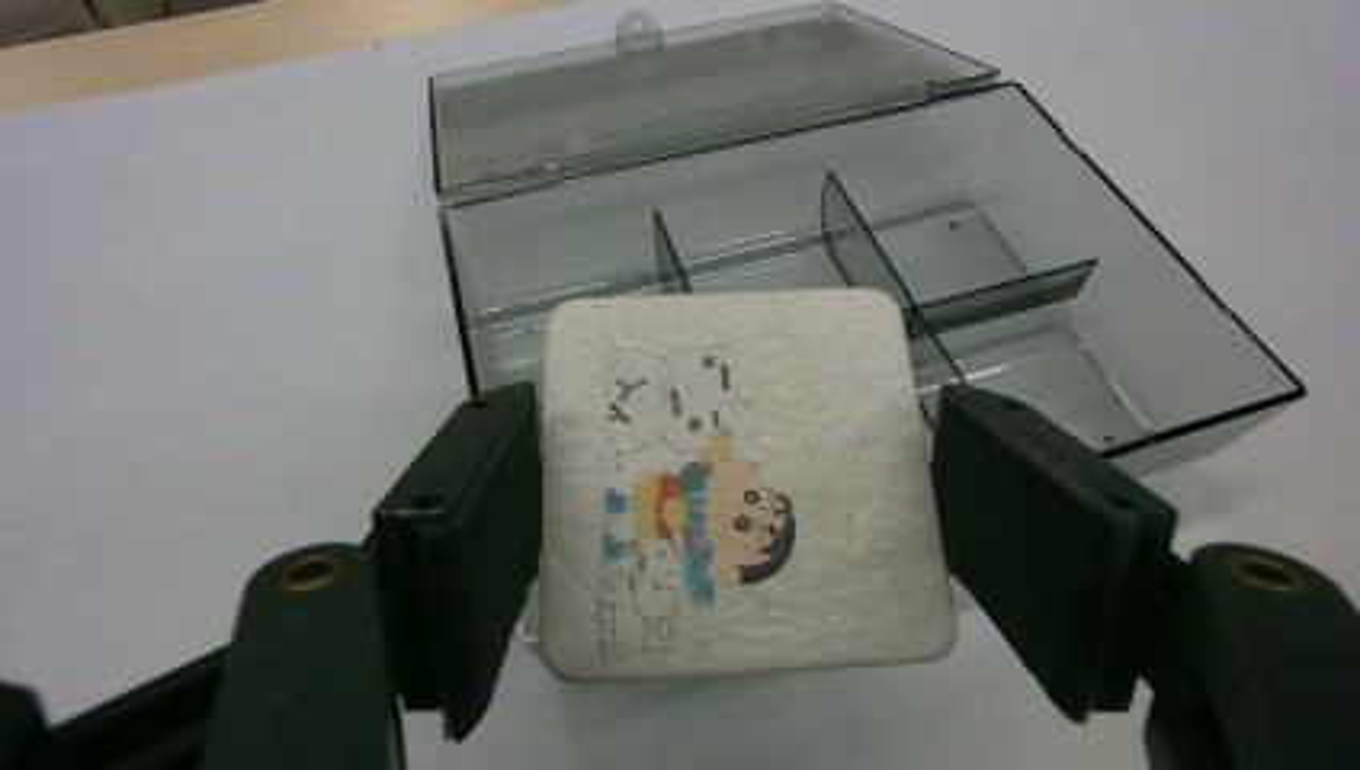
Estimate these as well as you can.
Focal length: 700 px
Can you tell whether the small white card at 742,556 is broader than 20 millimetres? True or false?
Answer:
True
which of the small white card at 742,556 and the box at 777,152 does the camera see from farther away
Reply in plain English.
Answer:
Farther: the box
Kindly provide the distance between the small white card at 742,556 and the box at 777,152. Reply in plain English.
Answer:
Just about 159 millimetres.
